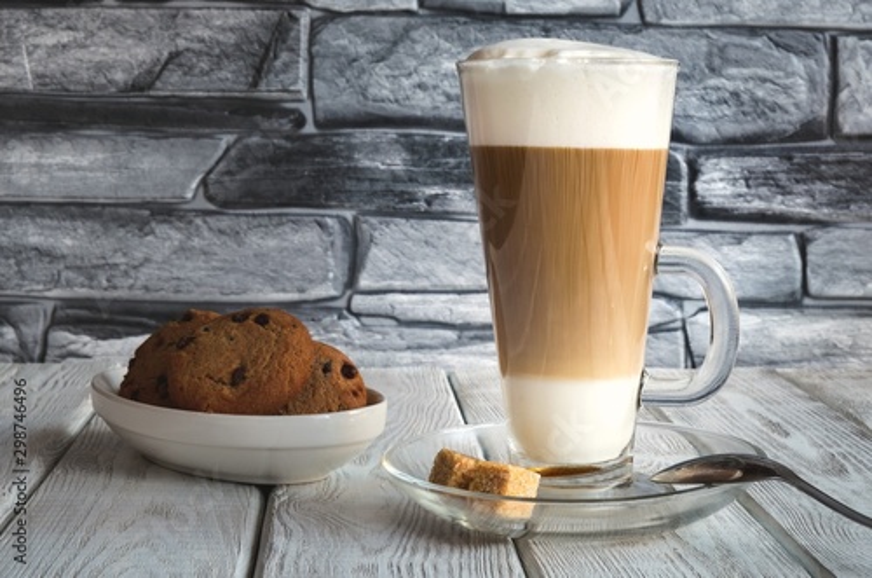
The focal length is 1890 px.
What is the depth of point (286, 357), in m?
0.754
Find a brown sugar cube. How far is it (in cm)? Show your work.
Pixel: (487, 482)
Edge pixels: (433, 461), (534, 496)
Apparent span = √((534 - 433)² + (496 - 461)²) = 107 px
Physical span ≈ 3.9 cm
Depth = focal length · physical span / apparent span = 1890 · 3.9 / 107 = 68.9 cm
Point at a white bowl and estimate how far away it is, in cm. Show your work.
Pixel: (241, 437)
Edge pixels: (95, 409), (363, 447)
Apparent span = √((363 - 95)² + (447 - 409)²) = 271 px
Physical span ≈ 10.6 cm
Depth = focal length · physical span / apparent span = 1890 · 10.6 / 271 = 73.9 cm
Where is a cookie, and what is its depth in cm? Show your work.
Pixel: (241, 364)
Edge pixels: (168, 385), (313, 344)
Apparent span = √((313 - 168)² + (385 - 344)²) = 151 px
Physical span ≈ 6.0 cm
Depth = focal length · physical span / apparent span = 1890 · 6.0 / 151 = 75.1 cm
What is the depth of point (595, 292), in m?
0.729
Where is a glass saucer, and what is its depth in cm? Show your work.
Pixel: (560, 500)
Edge pixels: (393, 479), (742, 486)
Apparent span = √((742 - 393)² + (486 - 479)²) = 349 px
Physical span ≈ 12.4 cm
Depth = focal length · physical span / apparent span = 1890 · 12.4 / 349 = 67.2 cm
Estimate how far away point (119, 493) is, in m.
0.736
